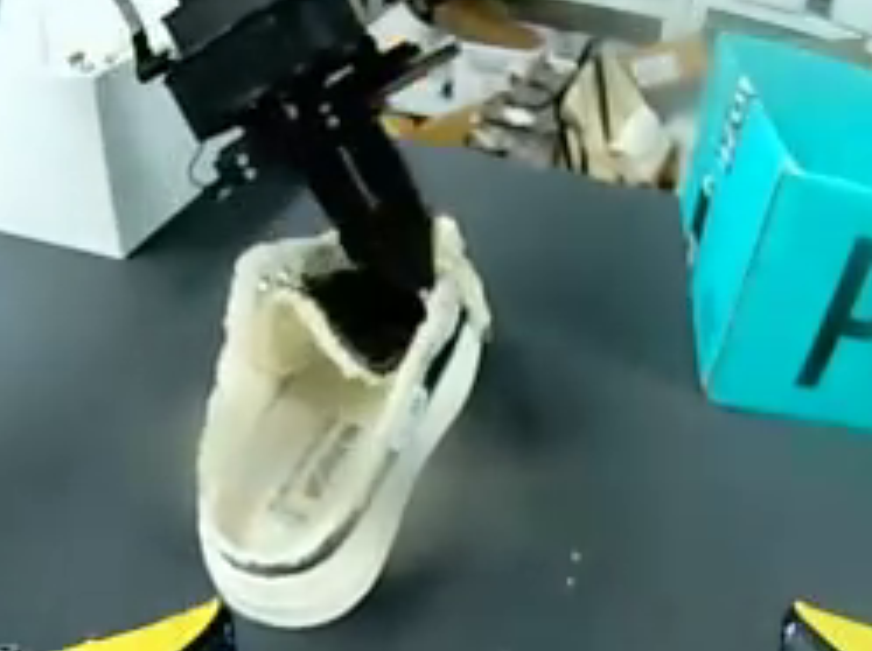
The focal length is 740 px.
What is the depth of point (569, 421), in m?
0.41
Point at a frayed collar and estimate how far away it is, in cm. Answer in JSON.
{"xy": [330, 425], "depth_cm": 34.7}
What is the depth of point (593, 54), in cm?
179.8
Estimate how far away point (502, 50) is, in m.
2.27
